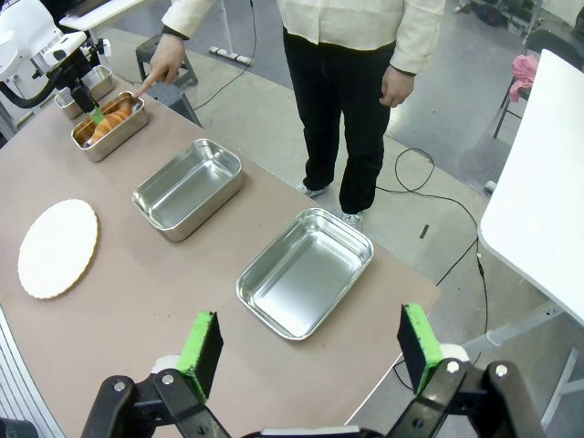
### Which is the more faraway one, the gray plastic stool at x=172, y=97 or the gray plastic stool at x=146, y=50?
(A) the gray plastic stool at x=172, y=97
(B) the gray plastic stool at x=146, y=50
B

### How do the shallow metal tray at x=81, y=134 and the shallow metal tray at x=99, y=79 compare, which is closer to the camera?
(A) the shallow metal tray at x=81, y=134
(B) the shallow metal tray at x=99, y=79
A

